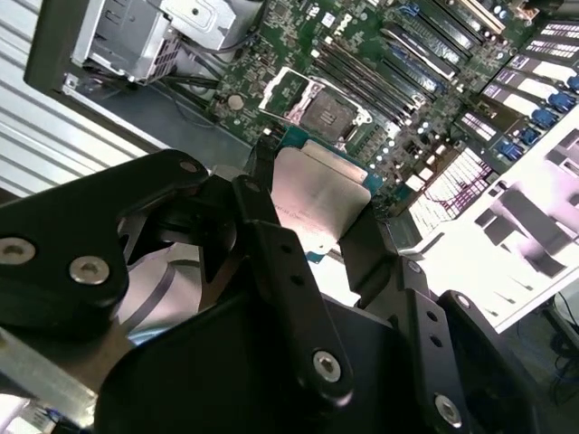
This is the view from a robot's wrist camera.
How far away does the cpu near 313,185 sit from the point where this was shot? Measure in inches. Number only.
5.6
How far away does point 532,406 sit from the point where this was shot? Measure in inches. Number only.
3.2
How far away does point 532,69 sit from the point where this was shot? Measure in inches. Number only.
15.5
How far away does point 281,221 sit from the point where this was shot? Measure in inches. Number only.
5.9
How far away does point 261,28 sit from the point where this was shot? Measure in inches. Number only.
17.1
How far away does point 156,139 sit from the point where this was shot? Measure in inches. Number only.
13.9
